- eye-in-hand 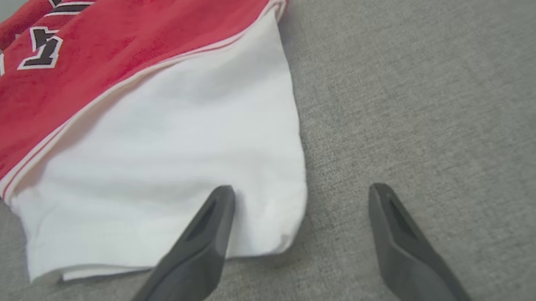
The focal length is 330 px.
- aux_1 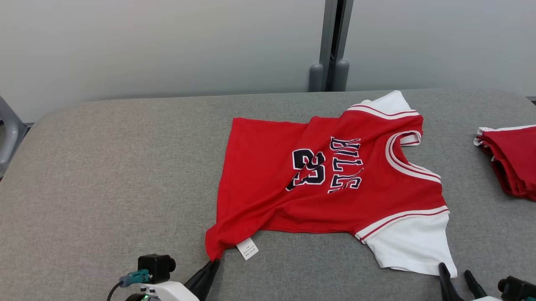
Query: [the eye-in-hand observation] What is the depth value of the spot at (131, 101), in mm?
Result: 146 millimeters
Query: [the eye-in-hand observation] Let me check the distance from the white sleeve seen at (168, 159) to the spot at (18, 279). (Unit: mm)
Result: 77 millimeters
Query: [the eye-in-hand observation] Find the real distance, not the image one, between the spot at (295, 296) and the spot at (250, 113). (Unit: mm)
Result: 67 millimeters
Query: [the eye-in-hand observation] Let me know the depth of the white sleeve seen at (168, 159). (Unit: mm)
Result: 129 millimeters
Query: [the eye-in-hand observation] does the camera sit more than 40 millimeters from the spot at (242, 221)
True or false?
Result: true
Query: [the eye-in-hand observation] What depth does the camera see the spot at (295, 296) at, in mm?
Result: 91 millimeters
